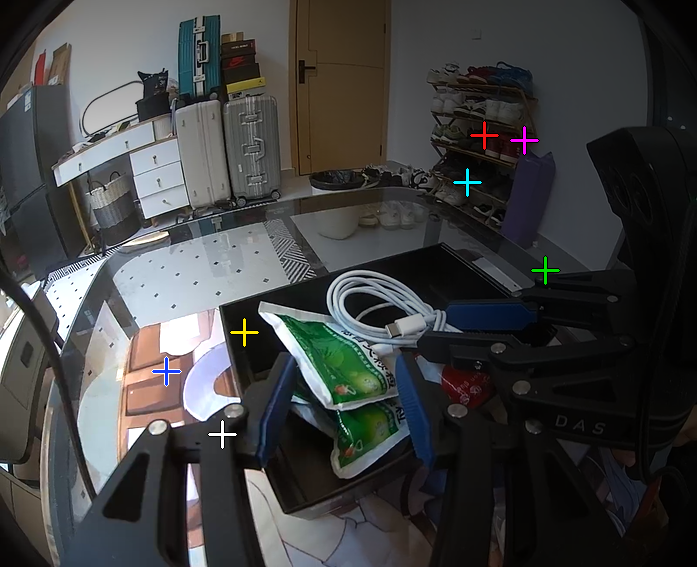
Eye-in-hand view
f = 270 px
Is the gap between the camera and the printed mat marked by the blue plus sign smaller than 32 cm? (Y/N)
Y

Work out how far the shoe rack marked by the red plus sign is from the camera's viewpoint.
125 cm

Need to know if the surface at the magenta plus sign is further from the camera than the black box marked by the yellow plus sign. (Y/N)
Y

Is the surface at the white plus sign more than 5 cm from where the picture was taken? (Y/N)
Y

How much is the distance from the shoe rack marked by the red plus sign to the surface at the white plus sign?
174 cm

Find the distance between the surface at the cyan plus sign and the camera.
142 cm

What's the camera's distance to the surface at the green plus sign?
33 cm

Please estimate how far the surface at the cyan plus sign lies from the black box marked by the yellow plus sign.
164 cm

